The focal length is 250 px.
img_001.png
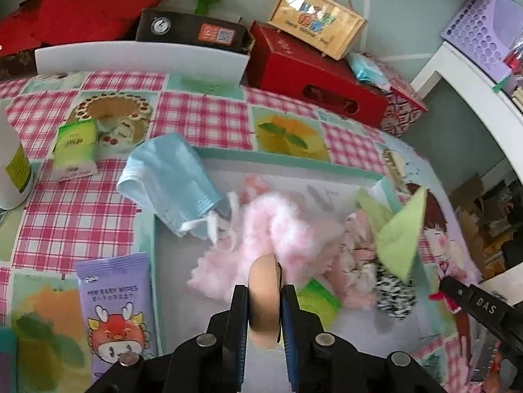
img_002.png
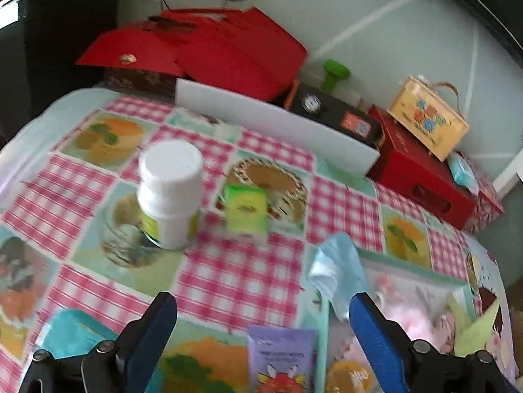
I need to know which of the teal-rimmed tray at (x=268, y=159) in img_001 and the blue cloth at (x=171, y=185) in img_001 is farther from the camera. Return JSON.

{"estimate": "teal-rimmed tray"}

